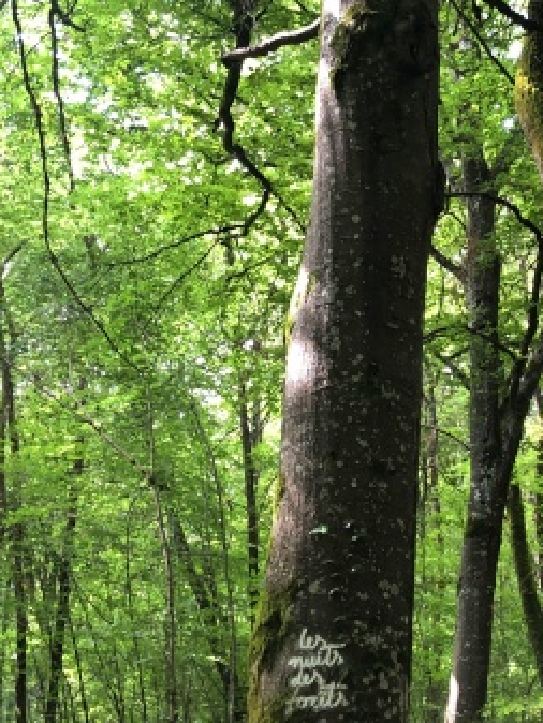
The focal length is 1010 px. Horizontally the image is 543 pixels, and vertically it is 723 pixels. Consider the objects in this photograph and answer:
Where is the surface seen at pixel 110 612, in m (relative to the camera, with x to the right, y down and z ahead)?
(-2.09, 3.27, 14.30)

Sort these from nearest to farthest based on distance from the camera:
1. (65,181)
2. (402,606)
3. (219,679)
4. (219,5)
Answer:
(402,606) < (219,5) < (65,181) < (219,679)

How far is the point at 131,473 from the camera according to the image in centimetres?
1129

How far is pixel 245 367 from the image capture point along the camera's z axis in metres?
10.6

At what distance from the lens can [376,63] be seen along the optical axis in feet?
9.72

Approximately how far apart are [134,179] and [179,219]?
5.67 ft

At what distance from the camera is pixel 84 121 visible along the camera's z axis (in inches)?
395

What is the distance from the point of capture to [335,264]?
2.88m

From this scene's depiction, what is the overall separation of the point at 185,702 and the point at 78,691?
6.65 meters

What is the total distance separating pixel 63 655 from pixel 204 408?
4.77 m

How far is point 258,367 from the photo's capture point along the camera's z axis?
10.7 meters

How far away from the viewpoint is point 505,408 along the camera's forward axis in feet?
27.2

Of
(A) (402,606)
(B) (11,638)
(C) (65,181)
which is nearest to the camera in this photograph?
(A) (402,606)

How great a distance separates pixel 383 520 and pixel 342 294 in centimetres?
62

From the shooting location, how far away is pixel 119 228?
1191 cm

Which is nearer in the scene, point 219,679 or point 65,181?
point 65,181

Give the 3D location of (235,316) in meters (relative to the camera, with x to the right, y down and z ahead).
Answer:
(-0.36, -0.49, 10.48)

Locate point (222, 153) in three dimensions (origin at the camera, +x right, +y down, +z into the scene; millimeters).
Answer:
(-406, -1753, 8403)

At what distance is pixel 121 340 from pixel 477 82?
412 cm

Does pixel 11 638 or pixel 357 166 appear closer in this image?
pixel 357 166

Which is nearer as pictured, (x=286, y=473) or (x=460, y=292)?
(x=286, y=473)

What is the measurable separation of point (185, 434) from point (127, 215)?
2929mm

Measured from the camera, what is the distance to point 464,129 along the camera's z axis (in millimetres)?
9450
